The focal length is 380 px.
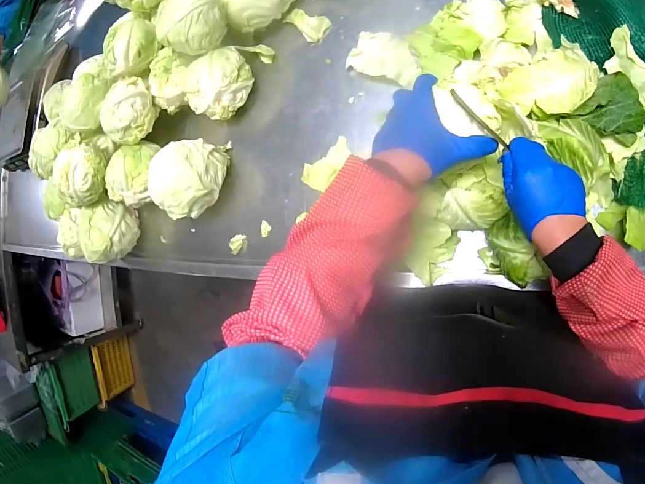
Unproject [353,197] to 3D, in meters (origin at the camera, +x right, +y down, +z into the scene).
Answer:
(0.028, -0.040, 0.343)

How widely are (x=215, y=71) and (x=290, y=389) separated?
0.464m

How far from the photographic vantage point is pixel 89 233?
611 millimetres

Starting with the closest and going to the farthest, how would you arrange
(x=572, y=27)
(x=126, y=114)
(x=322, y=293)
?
(x=322, y=293)
(x=572, y=27)
(x=126, y=114)

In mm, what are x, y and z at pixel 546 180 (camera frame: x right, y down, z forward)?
(217, -62, 320)

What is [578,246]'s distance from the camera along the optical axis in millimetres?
318

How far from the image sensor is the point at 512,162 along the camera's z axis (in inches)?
13.63

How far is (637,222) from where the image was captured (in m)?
0.359

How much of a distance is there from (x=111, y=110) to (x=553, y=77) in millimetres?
647

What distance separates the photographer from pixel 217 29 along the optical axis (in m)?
0.497

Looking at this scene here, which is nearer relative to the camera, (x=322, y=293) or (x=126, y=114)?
(x=322, y=293)

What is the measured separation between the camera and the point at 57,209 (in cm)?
69.8

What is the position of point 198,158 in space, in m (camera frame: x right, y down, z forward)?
(-0.189, -0.122, 0.539)

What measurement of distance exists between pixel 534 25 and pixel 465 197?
0.289 meters

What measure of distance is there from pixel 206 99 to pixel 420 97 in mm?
327

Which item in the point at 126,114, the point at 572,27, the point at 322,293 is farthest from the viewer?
the point at 126,114

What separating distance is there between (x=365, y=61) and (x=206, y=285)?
1220 mm

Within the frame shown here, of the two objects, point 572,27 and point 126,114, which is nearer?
point 572,27

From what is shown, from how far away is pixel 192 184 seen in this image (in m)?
0.532

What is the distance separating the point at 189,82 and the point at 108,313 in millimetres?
1434

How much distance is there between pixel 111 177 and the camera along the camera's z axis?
0.583 meters

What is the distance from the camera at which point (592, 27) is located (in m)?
0.355
